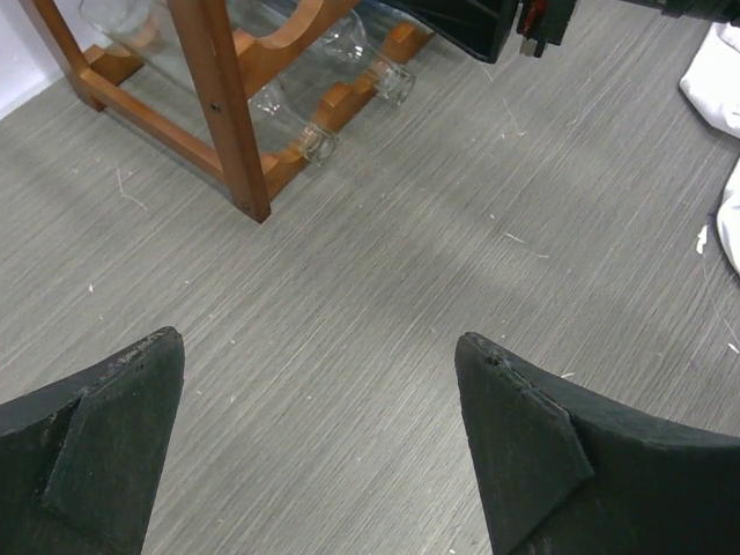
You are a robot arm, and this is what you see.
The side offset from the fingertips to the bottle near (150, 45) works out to 0.15 meters to the left.
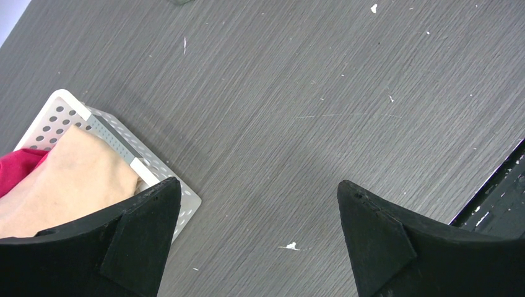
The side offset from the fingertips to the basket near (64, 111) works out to 0.24 meters to the left.
